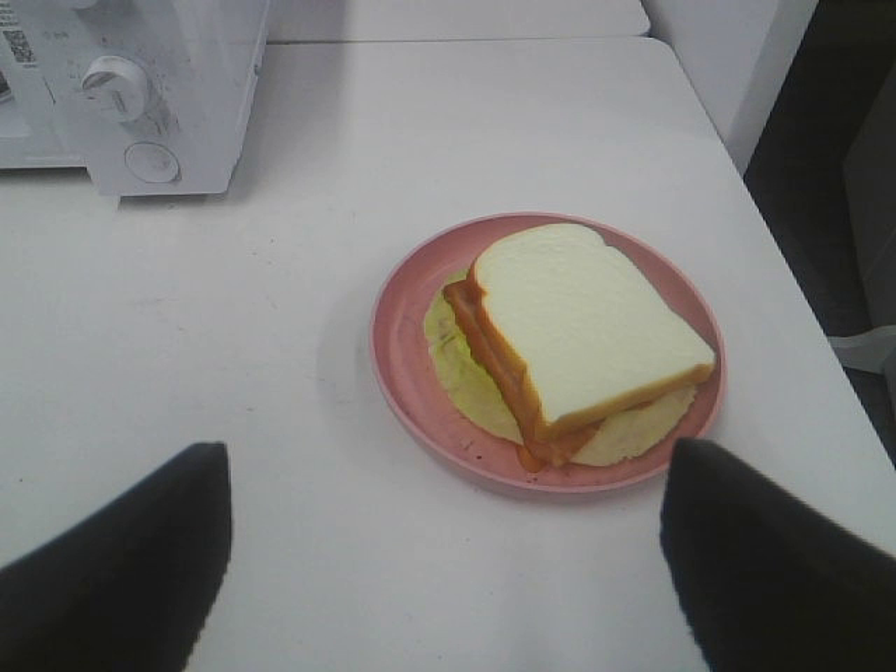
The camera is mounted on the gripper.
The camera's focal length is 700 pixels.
Query: Which way is the pink plate at pixel (402, 356), left or right of the gripper jaws?
Result: left
Query: Please estimate the fingertips' distance from the sandwich at pixel (580, 336). (Unit: metres) Roughly is fine. Leave out the unit.
Result: 0.28
Query: What's the range from the camera to the pink plate at pixel (402, 356)? (Unit: metres) Roughly is fine. Leave out the unit.
Result: 0.43
